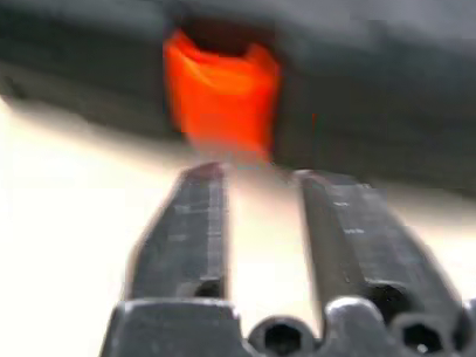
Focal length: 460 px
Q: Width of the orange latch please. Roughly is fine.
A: 35 mm
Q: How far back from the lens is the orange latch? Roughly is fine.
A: 143 mm
